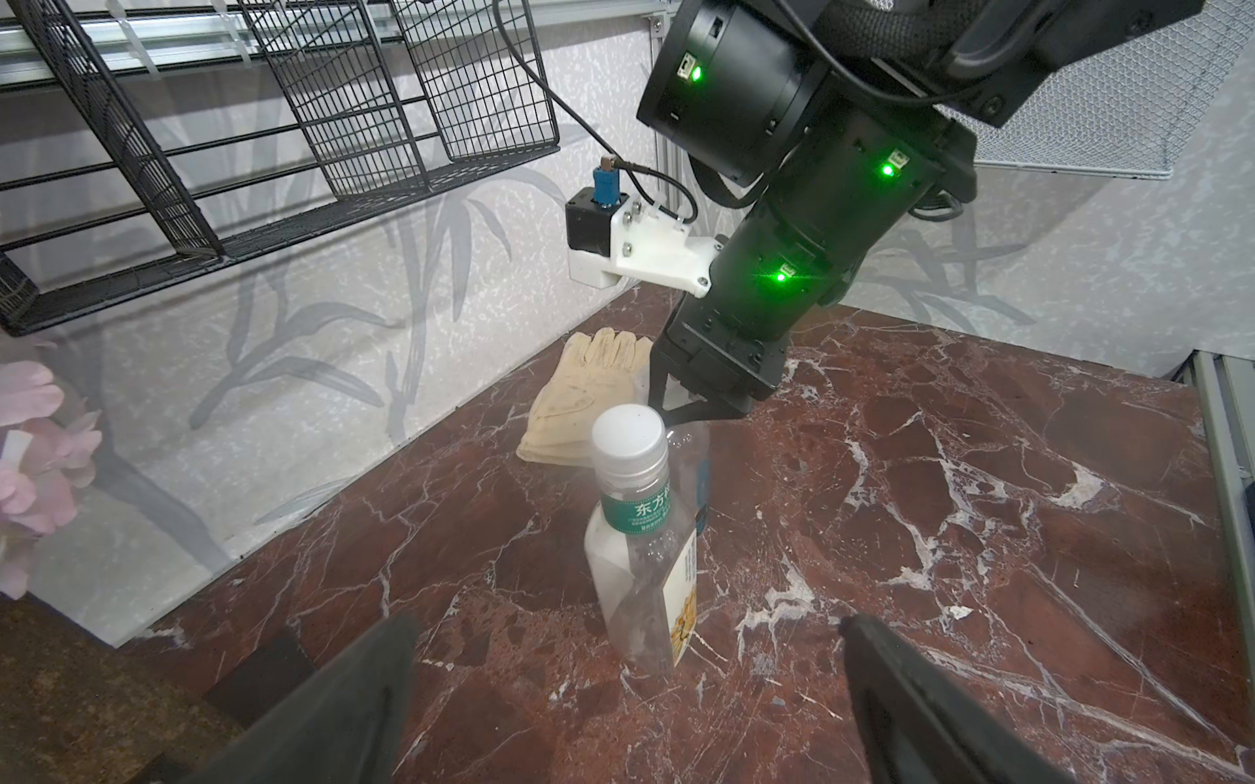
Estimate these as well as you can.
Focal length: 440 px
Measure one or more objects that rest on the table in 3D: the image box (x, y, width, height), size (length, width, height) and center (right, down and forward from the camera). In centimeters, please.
clear plastic bottle: [584, 404, 112, 272]; [6.0, 4.3, 20.6]; [1.2, 10.4, 28.0] cm

